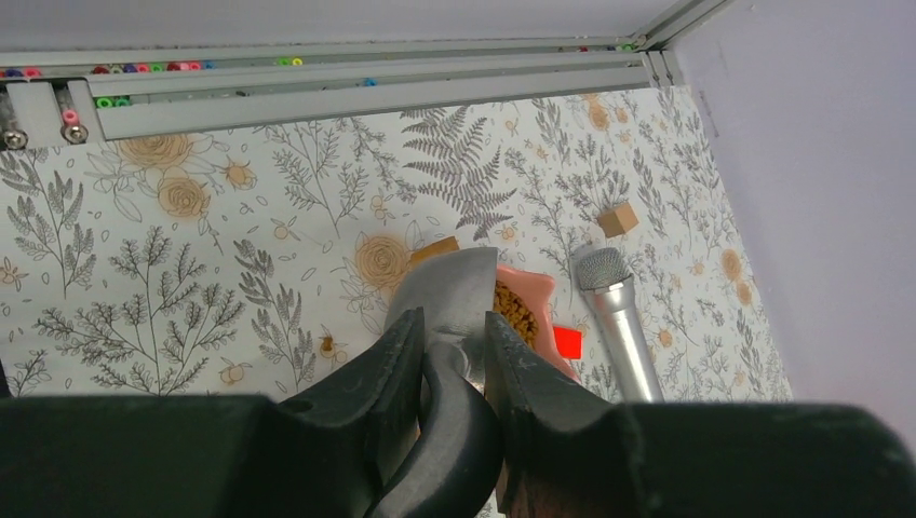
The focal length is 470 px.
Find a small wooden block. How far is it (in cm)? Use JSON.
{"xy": [618, 220], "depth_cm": 46.1}
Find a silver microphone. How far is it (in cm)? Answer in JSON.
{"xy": [605, 280], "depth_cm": 41.5}
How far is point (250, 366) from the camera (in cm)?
30.3
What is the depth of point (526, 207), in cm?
43.7
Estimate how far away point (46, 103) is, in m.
0.289
